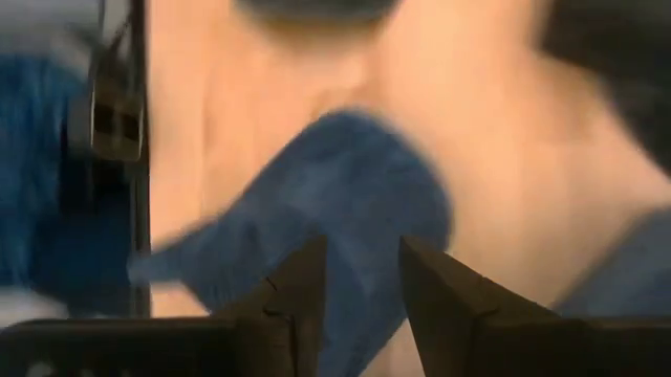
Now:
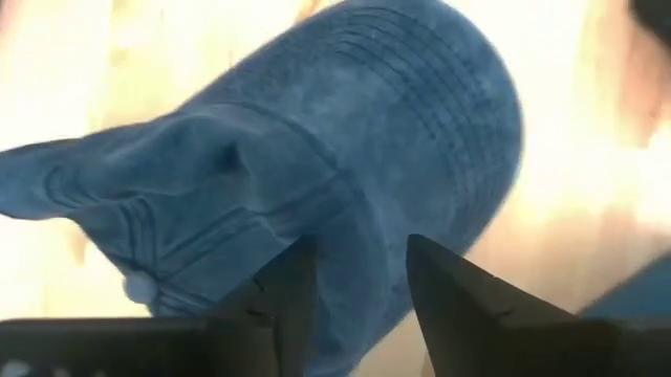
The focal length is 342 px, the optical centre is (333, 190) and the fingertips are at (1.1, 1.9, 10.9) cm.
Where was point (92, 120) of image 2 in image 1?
[199, 197]
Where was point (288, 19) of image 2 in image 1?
[300, 122]
